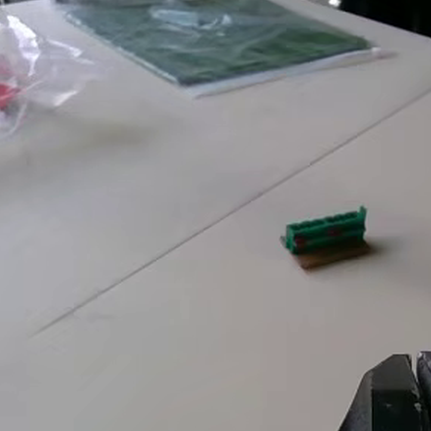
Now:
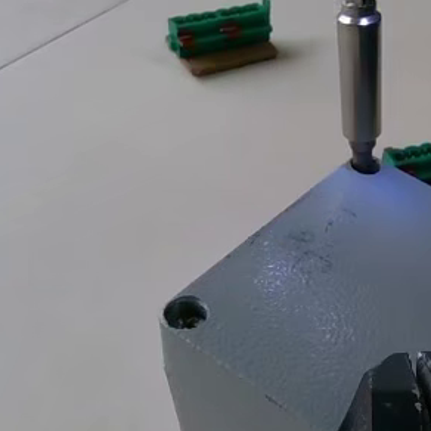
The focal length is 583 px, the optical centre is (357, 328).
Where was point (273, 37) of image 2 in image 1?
[367, 237]
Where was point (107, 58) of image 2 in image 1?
[234, 253]
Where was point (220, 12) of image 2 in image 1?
[327, 219]
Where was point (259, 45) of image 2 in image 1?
[356, 242]
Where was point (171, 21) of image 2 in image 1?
[289, 227]
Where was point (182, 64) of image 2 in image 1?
[294, 259]
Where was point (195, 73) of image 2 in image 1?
[304, 266]
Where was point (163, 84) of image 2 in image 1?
[278, 276]
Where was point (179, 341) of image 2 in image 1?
out of view
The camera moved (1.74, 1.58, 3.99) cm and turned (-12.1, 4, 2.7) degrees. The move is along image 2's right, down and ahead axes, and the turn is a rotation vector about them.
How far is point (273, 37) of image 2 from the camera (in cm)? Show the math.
Same point in image 1: (367, 237)
Lens distortion: small
Without the rotation = (367, 237) rotated by (12.1, -4, -2.7) degrees = (318, 105)
Shift in y = 105 - 37 = 68 px
Pixels from centre = 105 - 328 = -223 px
Depth = (focal length * move down - pixels from centre * move ahead) / shift = (583 * 1.58 - (-223) * 3.99) / 68 = (921.14 - (-889.77)) / 68 = 1810.91 / 68 = 26.6 cm
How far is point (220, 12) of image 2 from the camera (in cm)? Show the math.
Same point in image 1: (327, 219)
Lens distortion: small
Without the rotation = (327, 219) rotated by (12.1, -4, -2.7) degrees = (274, 86)
Shift in y = 86 - 12 = 74 px
Pixels from centre = 86 - 328 = -242 px
Depth = (focal length * move down - pixels from centre * move ahead) / shift = (583 * 1.58 - (-242) * 3.99) / 74 = (921.14 - (-965.58)) / 74 = 1886.72 / 74 = 25.5 cm
